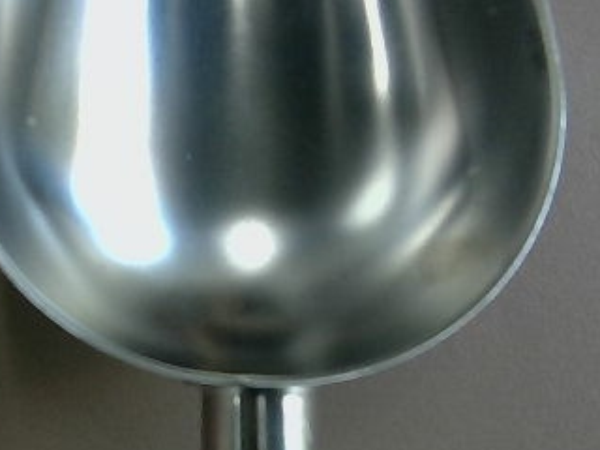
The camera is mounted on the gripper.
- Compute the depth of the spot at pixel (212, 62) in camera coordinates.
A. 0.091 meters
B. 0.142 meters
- B.
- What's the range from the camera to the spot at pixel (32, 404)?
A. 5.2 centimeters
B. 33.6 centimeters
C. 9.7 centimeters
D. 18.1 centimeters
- D.
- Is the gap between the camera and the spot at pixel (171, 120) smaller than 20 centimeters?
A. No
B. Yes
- B.
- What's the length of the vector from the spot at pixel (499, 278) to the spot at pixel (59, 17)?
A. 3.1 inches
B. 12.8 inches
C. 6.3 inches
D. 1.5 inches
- A.
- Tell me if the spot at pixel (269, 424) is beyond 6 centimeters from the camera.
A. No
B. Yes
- B.
